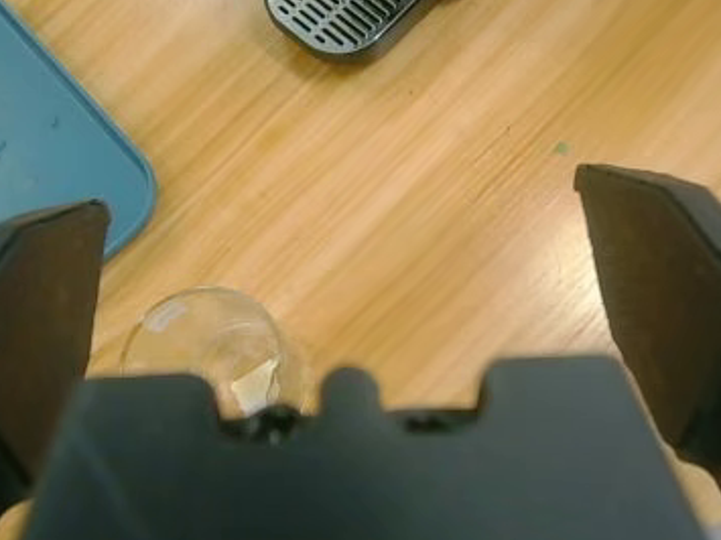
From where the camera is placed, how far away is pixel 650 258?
96mm

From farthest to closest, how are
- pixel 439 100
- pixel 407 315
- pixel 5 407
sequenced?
1. pixel 439 100
2. pixel 407 315
3. pixel 5 407

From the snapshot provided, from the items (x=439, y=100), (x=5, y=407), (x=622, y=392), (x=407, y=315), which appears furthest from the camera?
(x=439, y=100)

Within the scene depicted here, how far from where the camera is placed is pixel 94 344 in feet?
1.117

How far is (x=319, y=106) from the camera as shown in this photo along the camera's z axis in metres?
0.362

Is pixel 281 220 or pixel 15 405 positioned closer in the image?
pixel 15 405

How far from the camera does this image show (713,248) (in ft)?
0.269

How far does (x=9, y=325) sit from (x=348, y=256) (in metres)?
0.259

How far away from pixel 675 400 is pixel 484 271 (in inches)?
9.62

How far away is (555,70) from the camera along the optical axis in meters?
0.354

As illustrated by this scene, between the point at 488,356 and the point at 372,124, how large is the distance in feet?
0.489

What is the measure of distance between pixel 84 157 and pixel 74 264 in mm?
295

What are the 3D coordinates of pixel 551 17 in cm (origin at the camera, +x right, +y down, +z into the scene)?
(11.6, -15.3, 36.2)

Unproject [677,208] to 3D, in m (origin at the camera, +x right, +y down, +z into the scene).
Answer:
(0.047, -0.009, 0.090)

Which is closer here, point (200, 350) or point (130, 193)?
point (200, 350)

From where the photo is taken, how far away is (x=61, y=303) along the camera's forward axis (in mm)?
98

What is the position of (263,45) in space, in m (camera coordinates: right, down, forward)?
(-0.062, -0.142, 0.374)

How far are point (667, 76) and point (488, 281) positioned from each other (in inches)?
6.31

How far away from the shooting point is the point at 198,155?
361mm

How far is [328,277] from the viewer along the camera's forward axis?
13.29 inches

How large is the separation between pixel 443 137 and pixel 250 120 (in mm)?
117

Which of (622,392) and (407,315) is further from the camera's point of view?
(407,315)

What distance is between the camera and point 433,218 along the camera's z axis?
0.340m
